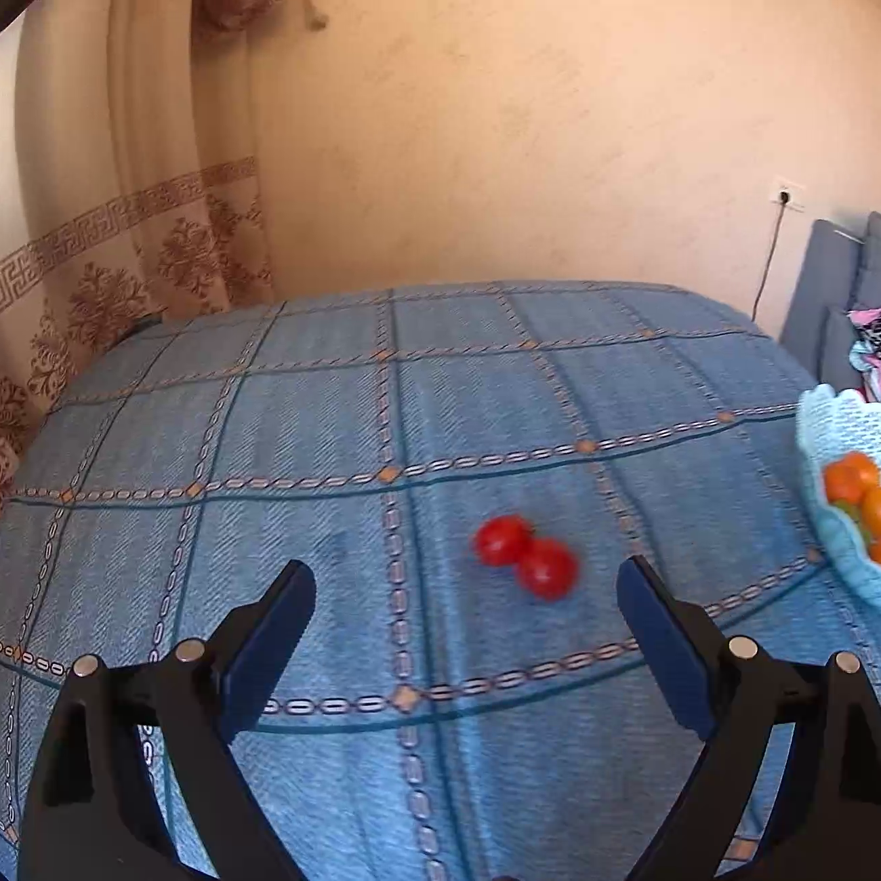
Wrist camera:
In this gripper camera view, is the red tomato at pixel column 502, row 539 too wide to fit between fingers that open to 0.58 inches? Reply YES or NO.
YES
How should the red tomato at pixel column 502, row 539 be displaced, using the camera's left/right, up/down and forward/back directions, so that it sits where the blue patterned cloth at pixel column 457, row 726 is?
0.8 inches to the left, 2.8 inches down, 1.9 inches back
